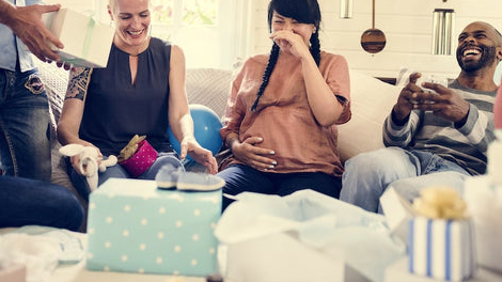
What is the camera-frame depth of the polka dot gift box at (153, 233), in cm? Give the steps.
Edges: (87, 222), (217, 222)
Real size across the line of sight ≈ 24.8 cm
Apparent size = 217 − 87 = 130 px
Focal length ≈ 600 px
Distance = focal length × real size ÷ apparent size = 600 × 24.8 ÷ 130 = 114.5 cm
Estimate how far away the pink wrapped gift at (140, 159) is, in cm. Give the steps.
Edges: (123, 169), (151, 144)
Real size across the line of sight ≈ 12.0 cm
Apparent size = √((151 − 123)² + (169 − 144)²) = 38 px
Distance = focal length × real size ÷ apparent size = 600 × 12.0 ÷ 38 = 189.5 cm
